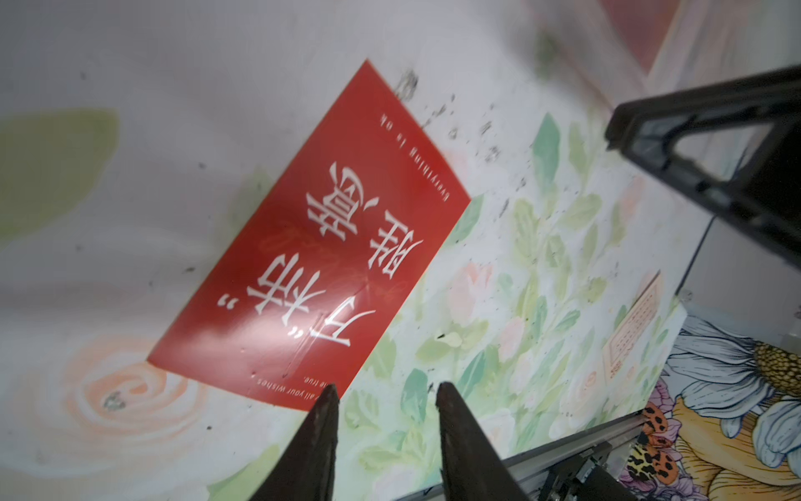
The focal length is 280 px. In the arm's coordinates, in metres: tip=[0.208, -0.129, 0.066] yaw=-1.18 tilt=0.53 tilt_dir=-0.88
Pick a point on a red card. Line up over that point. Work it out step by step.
Red card: at (279, 327)
Where the gripper would land: (337, 315)
Error right in the image ≈ -0.027 m
Error up in the image ≈ 0.002 m
Image right, in the arm's axes = (cos(yaw), sin(yaw)) = (cos(-1.18), sin(-1.18)) = (0.381, -0.925)
Image up, in the arm's axes = (-sin(yaw), cos(yaw)) = (0.925, 0.381)
Move = error right · image right + error up · image up = -0.027 · (0.381, -0.925) + 0.002 · (0.925, 0.381) = (-0.008, 0.026) m
New position = tip + move = (0.208, -0.129) + (-0.008, 0.026) = (0.200, -0.103) m
Distance to move = √((-0.008)² + 0.026²) = 0.027 m
Lined up already (within 0.02 m)? 0.027 ≥ 0.02, so no
